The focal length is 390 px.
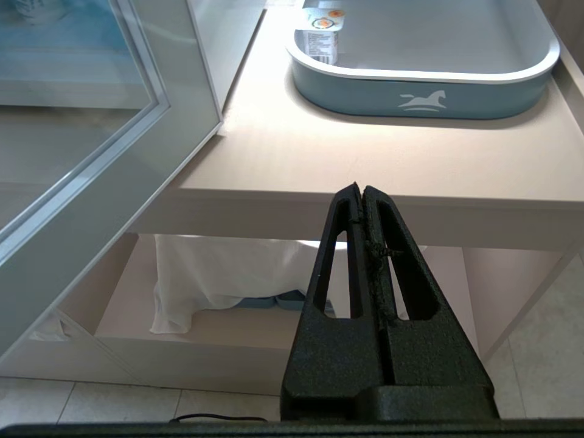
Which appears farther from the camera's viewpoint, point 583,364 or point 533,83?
point 583,364

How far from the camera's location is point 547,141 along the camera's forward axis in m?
0.44

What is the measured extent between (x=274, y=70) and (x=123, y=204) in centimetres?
30.6

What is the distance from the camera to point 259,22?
645mm

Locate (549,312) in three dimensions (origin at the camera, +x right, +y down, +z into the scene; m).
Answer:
(0.833, 0.303, 1.201)

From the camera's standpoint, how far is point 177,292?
838 mm

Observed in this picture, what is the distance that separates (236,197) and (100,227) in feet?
0.46

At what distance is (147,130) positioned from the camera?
37.3 centimetres

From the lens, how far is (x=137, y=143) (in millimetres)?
364

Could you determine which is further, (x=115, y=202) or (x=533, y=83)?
(x=533, y=83)

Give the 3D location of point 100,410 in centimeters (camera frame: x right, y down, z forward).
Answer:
(-54.8, 55.2, 118.2)

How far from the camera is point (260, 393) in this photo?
1.14m

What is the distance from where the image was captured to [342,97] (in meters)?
0.48

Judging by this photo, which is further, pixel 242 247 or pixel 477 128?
pixel 242 247

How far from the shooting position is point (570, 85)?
1.531 ft

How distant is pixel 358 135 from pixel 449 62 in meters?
0.21

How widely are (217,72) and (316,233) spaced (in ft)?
0.75
